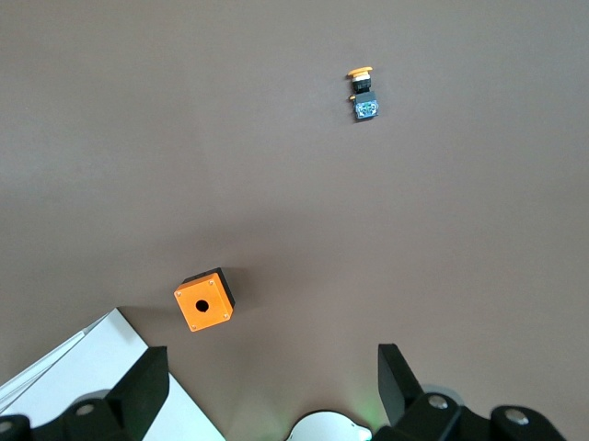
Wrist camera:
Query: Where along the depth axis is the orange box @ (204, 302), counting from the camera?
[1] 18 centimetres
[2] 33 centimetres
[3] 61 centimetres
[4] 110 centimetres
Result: [3] 61 centimetres
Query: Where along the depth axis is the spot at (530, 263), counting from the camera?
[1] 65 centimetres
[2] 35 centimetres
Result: [1] 65 centimetres
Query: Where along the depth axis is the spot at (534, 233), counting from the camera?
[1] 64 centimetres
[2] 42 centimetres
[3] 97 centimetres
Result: [1] 64 centimetres
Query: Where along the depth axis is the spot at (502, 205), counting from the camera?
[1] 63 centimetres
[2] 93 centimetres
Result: [1] 63 centimetres
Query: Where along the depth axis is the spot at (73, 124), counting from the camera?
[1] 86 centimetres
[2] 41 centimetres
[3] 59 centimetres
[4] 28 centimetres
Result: [3] 59 centimetres
